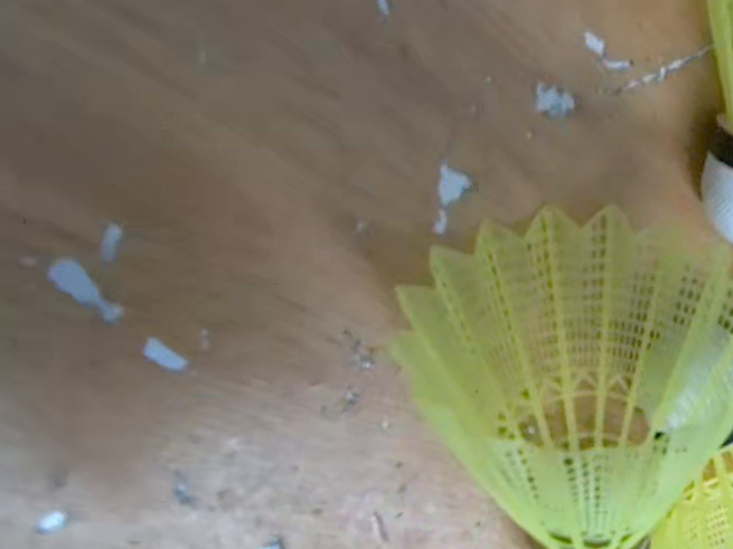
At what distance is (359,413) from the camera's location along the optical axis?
0.153m

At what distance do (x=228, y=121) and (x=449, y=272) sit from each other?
0.043 m

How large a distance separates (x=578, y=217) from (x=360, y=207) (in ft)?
0.143

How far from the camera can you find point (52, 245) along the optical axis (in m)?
0.137

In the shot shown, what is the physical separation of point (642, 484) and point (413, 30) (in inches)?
3.47

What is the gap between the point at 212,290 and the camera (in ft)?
0.467

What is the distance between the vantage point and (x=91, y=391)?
0.468 ft

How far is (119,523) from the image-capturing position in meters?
0.149

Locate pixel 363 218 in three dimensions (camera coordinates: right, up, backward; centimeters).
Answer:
(0.1, 0.9, -14.5)

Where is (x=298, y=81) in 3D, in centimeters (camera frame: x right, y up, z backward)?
(-0.9, 2.9, -13.7)

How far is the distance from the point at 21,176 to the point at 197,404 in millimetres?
41

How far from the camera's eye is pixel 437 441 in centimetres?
15.8

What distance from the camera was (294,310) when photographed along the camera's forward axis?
14.6 cm

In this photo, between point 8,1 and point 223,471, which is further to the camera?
point 223,471

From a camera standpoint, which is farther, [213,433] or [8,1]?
[213,433]

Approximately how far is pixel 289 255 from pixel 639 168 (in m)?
0.071

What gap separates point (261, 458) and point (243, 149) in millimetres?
52

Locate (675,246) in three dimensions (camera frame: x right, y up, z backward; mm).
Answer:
(68, 6, -160)

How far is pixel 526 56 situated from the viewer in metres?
0.144

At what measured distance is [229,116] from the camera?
0.137 meters
